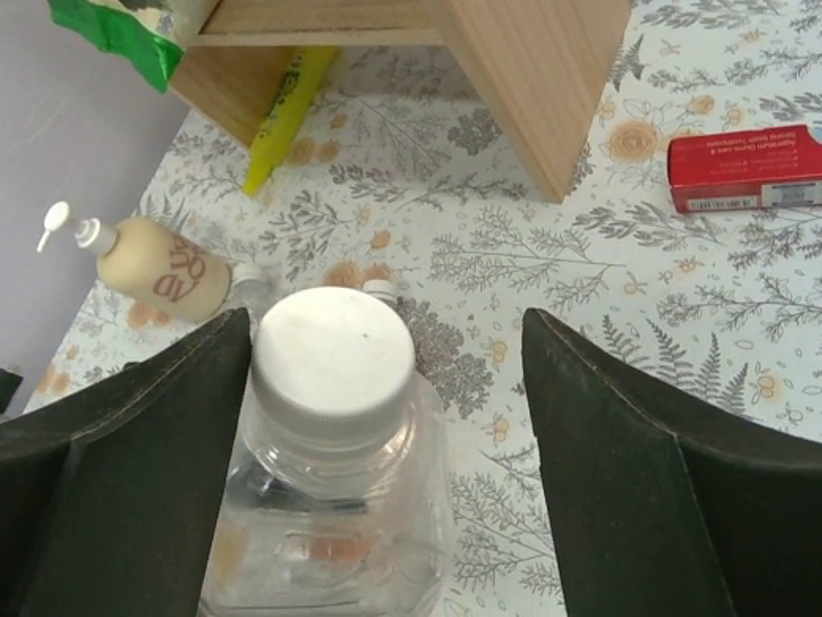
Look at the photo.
If the image were flipped top-to-bottom, would the white bottle cap at <332, 372> lie to the right or left of the label at <704, 204>? left
If this photo were printed on thin paper and viewed from the front, which side would the red box at <789, 166> be on, right or left? right
Working rightmost-first in the camera view, which should be grasped before the other, the white bottle cap at <332, 372> or the label at <704, 204>? the label
Towing the white bottle cap at <332, 372> and the label at <704, 204> away from the lens together, is the label at <704, 204> the trailing one? no
If you crop this photo from the bottom edge upward, is the label at <704, 204> the last of the two to be cut away, compared with the white bottle cap at <332, 372>? yes
With image rows numbered from the top starting at zero, is the row number of the white bottle cap at <332, 372> larger than that of the label at <704, 204>? yes
